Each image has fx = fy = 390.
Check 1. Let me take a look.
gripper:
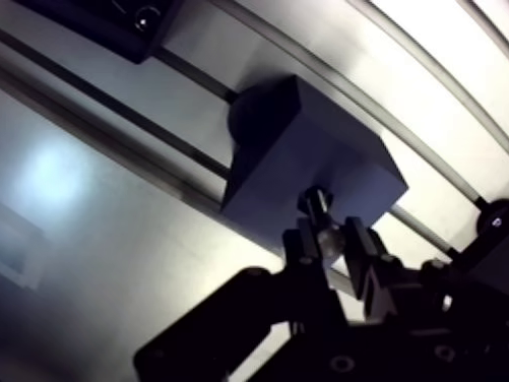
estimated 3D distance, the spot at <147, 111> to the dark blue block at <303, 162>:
4.9 inches
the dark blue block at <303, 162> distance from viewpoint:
7.7 inches
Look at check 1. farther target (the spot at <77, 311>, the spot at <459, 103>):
the spot at <77, 311>
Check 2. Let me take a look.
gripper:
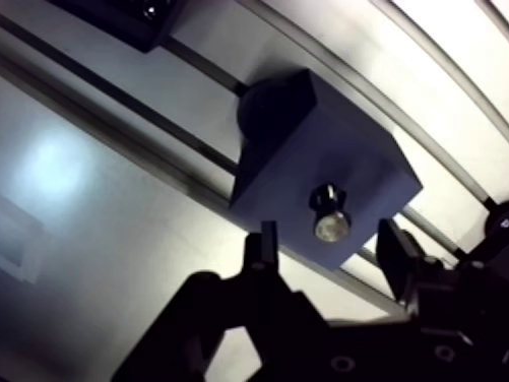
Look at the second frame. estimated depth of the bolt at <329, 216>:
7.3 inches
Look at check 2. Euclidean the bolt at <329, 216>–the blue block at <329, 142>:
1.4 inches
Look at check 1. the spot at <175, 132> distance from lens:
10.4 inches
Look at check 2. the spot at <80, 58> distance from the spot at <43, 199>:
4.7 inches
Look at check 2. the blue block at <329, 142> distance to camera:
7.2 inches
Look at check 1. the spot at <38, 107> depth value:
9.8 inches
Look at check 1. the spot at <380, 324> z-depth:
4.1 inches
